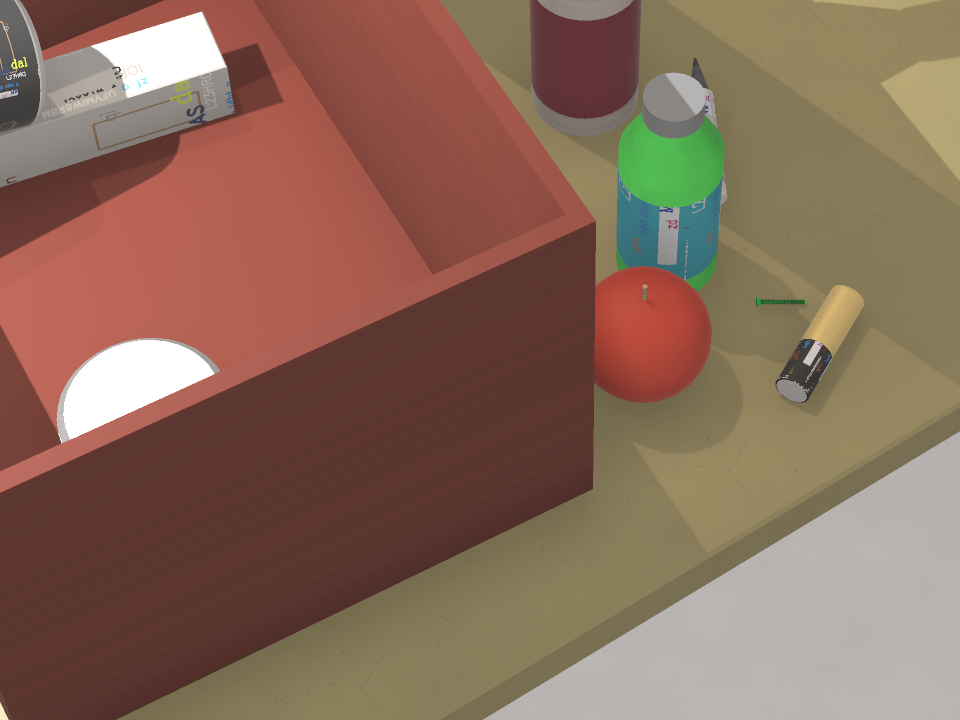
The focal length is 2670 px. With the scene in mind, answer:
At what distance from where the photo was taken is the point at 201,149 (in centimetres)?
142.7

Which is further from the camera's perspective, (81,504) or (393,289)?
(393,289)

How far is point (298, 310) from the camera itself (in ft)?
4.484

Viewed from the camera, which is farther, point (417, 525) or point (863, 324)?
point (863, 324)

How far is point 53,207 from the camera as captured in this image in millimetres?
1408

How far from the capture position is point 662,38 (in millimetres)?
1464

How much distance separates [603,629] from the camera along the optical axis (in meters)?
1.274

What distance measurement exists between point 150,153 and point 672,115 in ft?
1.023

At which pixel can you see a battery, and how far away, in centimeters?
(819,344), 132.8 centimeters

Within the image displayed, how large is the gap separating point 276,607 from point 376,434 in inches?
4.75

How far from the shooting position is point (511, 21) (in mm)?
1474

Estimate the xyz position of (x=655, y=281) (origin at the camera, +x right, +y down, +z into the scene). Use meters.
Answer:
(0.086, -0.038, 1.299)

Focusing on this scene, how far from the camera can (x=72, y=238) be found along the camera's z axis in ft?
4.581

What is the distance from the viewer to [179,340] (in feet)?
4.457

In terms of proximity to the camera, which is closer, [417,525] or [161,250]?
[417,525]

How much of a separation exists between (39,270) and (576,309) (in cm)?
34.8

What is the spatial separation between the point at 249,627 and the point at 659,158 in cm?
29.7

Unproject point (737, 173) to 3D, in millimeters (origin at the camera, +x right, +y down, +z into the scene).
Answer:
(136, -99, 1411)
